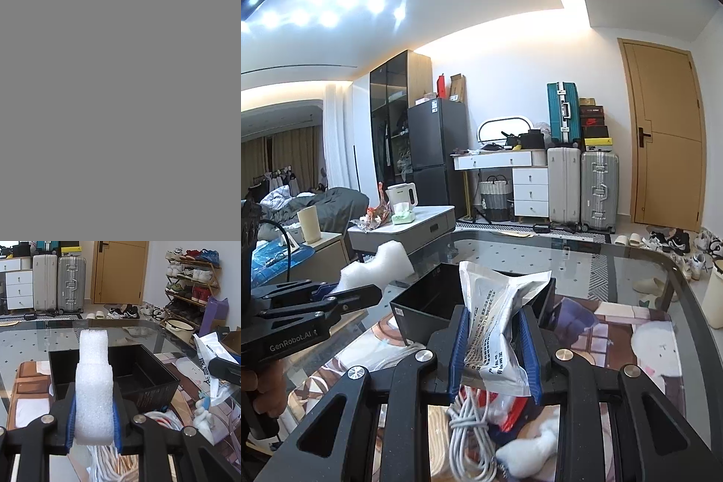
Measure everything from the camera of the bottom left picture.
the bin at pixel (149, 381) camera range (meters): 0.30
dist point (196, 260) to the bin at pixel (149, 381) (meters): 1.64
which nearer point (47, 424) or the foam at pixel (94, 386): point (47, 424)
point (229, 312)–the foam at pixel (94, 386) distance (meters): 1.78
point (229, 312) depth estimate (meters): 1.38
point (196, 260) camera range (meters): 1.34
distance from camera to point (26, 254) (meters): 1.42
